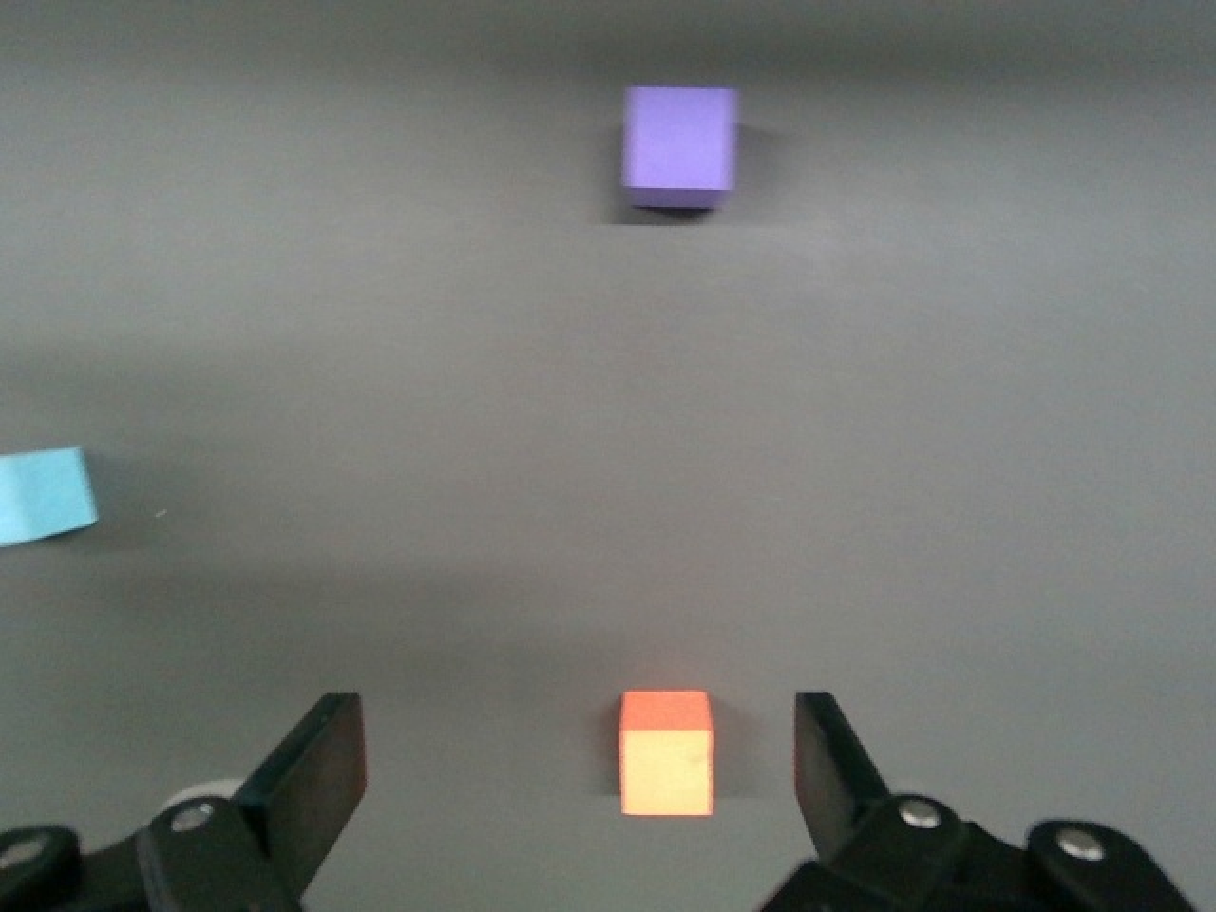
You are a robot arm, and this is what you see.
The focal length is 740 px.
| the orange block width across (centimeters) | 6.2 |
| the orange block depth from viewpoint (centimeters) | 51.1 |
